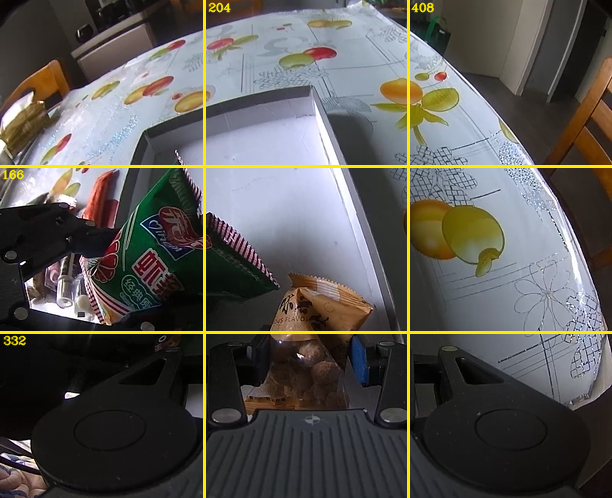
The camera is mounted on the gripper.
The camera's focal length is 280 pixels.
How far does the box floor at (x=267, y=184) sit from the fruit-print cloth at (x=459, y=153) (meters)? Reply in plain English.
Roughly 0.192 m.

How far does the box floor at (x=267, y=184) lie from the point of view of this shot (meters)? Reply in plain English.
0.247 m.

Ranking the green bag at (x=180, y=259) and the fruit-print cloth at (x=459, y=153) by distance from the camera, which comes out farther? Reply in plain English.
The fruit-print cloth lies farther out.

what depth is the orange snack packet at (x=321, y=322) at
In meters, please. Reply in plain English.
That's 0.131 m.

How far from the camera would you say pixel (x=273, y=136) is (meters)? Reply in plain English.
Estimated at 0.274 m.

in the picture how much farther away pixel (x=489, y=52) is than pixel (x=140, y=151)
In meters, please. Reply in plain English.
The gap is 1.111 m.

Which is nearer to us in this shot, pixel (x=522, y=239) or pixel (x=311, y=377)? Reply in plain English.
Pixel (x=311, y=377) is the nearer one.

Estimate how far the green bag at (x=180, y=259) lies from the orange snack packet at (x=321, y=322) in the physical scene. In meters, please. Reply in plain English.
roughly 0.079 m

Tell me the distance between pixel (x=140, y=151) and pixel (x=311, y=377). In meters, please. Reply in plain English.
My estimate is 0.281 m.

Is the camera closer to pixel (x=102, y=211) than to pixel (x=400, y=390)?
no

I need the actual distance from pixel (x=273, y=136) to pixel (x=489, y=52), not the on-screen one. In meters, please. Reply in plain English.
I'd say 2.244 m.

